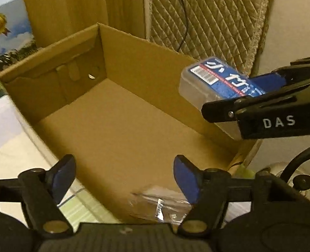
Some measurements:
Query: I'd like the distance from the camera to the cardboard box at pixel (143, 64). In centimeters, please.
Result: around 38.2 centimeters
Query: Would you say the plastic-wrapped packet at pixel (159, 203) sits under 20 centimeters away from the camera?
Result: nope
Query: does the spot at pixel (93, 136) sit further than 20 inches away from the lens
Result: nope
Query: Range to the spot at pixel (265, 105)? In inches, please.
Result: around 5.3 inches
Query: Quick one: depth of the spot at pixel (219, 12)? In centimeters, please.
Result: around 62.8 centimeters
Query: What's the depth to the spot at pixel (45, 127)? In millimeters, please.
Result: around 393 millimeters
